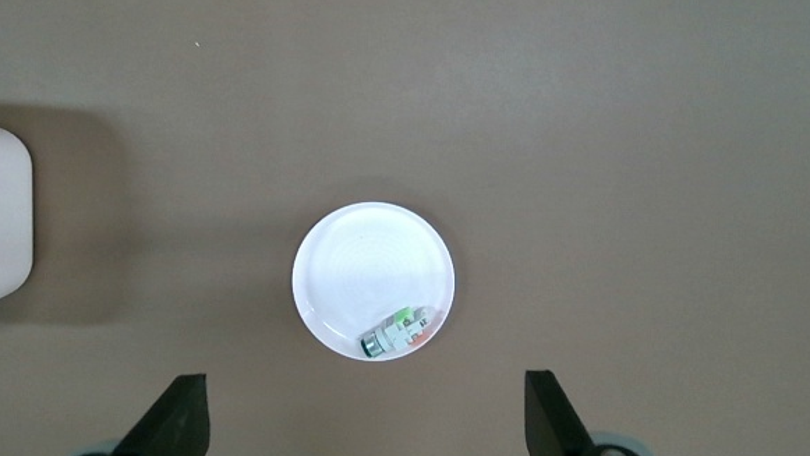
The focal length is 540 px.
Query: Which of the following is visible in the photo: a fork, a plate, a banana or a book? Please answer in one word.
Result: Plate
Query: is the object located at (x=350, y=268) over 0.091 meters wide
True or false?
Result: true
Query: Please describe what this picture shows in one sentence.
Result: A small bottle-like item with a partly green label lies on a round white plate on a plain brownish surface, with two dark gripper fingers at the bottom edge and part of a white object at the left.
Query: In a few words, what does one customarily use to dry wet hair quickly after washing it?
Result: A towel or hair dryer.
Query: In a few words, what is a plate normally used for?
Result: Serving or holding food.
